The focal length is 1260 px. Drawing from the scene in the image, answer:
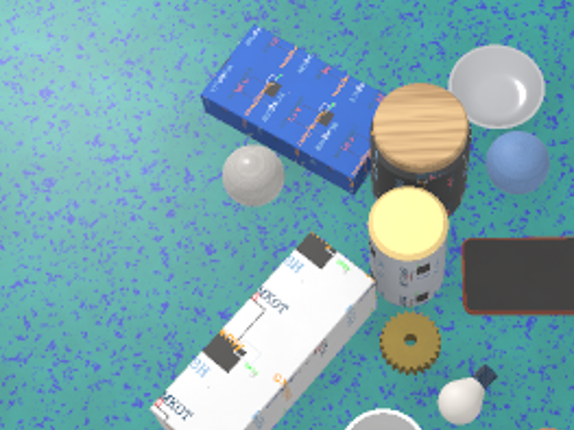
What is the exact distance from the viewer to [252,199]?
1.141 meters

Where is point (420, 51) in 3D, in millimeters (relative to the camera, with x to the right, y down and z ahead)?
(131, -161, 1229)

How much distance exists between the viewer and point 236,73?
1.192 meters

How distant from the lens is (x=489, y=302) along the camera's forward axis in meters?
1.113

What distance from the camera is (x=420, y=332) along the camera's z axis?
1096mm

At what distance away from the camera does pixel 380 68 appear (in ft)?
4.017

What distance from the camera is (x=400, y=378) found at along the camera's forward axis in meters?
1.101

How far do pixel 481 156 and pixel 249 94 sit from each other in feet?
0.740

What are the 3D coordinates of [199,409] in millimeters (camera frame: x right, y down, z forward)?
(-70, 157, 1031)

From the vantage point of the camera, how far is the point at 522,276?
1.120 meters

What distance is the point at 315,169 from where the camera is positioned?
117.4 cm

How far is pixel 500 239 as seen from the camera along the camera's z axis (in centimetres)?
113.5

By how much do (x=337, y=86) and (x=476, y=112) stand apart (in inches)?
5.40

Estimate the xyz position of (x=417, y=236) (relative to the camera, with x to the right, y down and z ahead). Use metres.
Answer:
(0.107, 0.018, 1.021)
